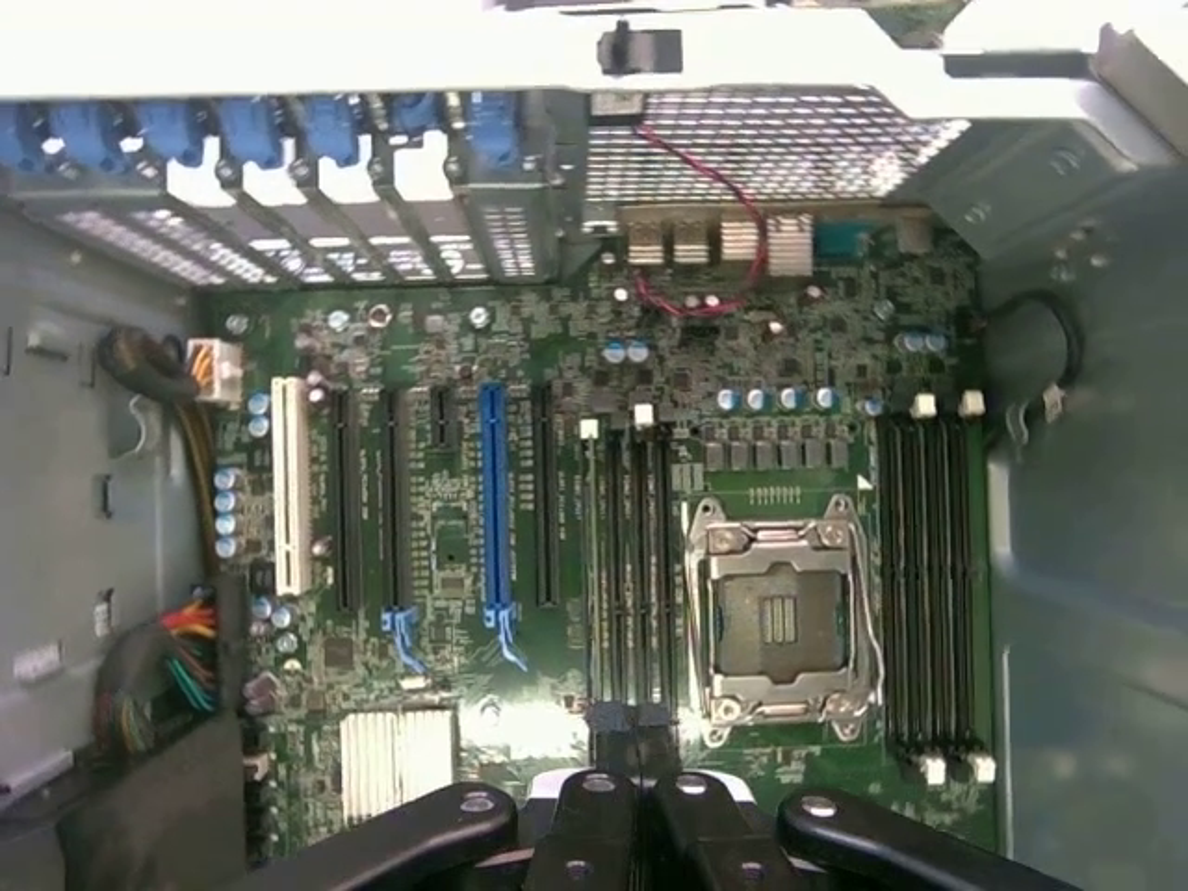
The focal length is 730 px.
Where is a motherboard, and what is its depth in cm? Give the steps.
Pixel: (529, 518)
Edges: (244, 572), (984, 534)
Size in the image = sqrt((984 - 244)^2 + (572 - 534)^2) = 741 px
True size: about 31.2 cm
Distance = focal length * true size / size in the image = 730 * 31.2 / 741 = 30.7 cm
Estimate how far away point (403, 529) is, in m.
0.301
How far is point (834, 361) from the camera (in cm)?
31.2
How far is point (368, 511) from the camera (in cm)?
30.5
